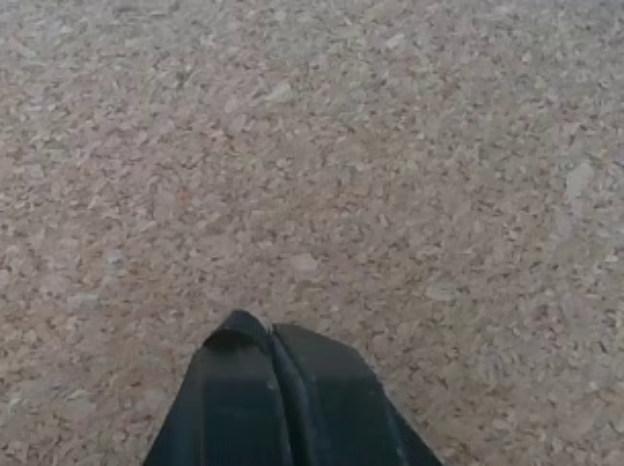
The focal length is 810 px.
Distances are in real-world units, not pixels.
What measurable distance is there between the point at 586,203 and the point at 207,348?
6.7 cm

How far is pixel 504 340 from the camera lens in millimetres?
113

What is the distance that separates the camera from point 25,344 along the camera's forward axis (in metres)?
0.10

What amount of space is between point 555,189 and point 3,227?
3.35 inches

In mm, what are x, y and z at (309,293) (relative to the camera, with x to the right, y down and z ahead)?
(-1, 9, 115)

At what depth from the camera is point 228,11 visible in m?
0.15

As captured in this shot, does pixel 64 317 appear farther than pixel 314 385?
Yes

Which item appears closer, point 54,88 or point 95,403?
point 95,403

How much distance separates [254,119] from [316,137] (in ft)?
0.04

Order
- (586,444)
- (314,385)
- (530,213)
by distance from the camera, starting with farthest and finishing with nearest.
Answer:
(530,213) → (586,444) → (314,385)

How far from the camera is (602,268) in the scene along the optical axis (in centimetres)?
12.3

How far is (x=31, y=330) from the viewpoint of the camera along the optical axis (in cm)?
10.6

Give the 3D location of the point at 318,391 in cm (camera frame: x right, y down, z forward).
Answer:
(0.0, 1.6, 8.0)

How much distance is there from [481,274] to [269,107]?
4.5 centimetres

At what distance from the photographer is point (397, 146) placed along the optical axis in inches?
5.29

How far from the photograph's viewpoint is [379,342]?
111 millimetres

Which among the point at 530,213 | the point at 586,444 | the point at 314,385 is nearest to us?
the point at 314,385

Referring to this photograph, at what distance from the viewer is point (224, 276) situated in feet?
0.38

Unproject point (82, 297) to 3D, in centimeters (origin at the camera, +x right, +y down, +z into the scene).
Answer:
(-3.2, 0.9, 11.0)

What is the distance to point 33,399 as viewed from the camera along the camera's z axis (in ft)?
0.33

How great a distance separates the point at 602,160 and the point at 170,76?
7.2 centimetres

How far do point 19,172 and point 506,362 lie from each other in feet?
0.25
